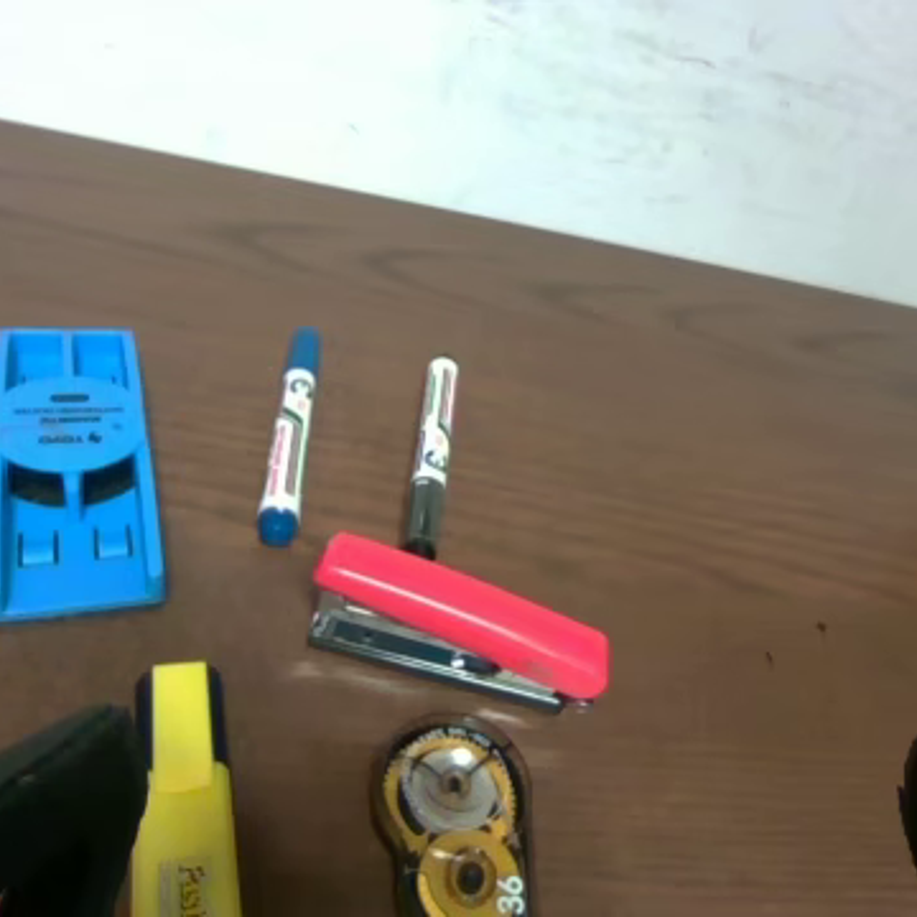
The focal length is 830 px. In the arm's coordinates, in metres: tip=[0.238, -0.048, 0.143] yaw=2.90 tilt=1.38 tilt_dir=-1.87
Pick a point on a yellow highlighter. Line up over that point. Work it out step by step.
Yellow highlighter: pixel (187, 864)
Going straight down, the gripper lands: below the image
Offset right in the image ≈ -0.047 m
Offset up in the image ≈ 0.047 m
Image right, in the arm's axes = (cos(yaw), sin(yaw)) = (cos(2.90), sin(2.90)) = (-0.971, 0.239)
Image up, in the arm's axes = (-sin(yaw), cos(yaw)) = (-0.239, -0.971)
Move = offset right × image right + offset up × image up = -0.047 × (-0.971, 0.239) + 0.047 × (-0.239, -0.971) = (0.034, -0.057) m
New position = tip + move = (0.238, -0.048) + (0.034, -0.057) = (0.272, -0.105) m
Distance to move = √(0.034² + (-0.057)²) = 0.066 m
Lined up before the move (within 0.02 m)? 0.066 ≥ 0.02, so no
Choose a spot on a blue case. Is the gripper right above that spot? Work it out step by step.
Blue case: pixel (72, 513)
Going straight down, the gripper lands: below the image
Offset right in the image ≈ -0.119 m
Offset up in the image ≈ 0.157 m
Image right, in the arm's axes = (cos(yaw), sin(yaw)) = (cos(2.90), sin(2.90)) = (-0.971, 0.239)
Image up, in the arm's axes = (-sin(yaw), cos(yaw)) = (-0.239, -0.971)
Move = offset right × image right + offset up × image up = -0.119 × (-0.971, 0.239) + 0.157 × (-0.239, -0.971) = (0.078, -0.181) m
New position = tip + move = (0.238, -0.048) + (0.078, -0.181) = (0.316, -0.229) m
Distance to move = √(0.078² + (-0.181)²) = 0.197 m
Lined up (within 0.02 m)? 0.197 ≥ 0.02, so no
